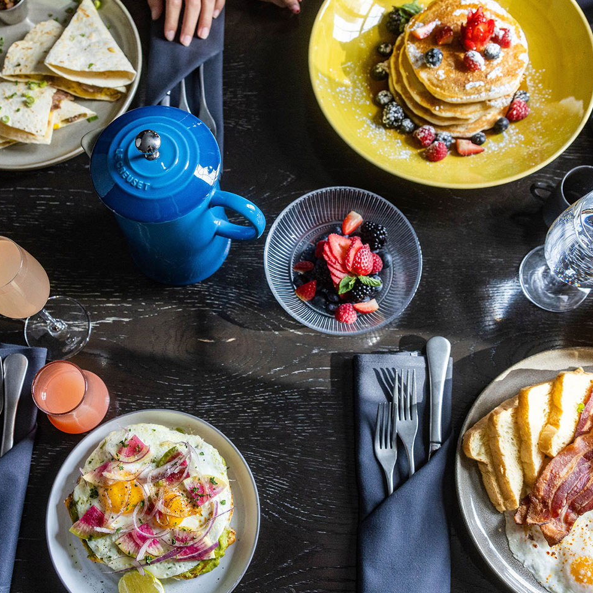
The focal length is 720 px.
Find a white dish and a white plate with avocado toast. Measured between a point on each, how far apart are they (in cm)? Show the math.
White dish: at (104, 575), depth ≈ 66.0 cm
White plate with avocado toast: at (102, 498), depth ≈ 64.8 cm
Difference across the image ≈ 7.5 cm
Depth difference = 66.0 - 64.8 = 1.2 cm
Total distance = √(difference across the image² + depth difference²) = √(7.5² + 1.2²) = 7.6 cm
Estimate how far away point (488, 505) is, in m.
0.668
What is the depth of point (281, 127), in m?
0.807
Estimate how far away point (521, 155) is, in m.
0.765
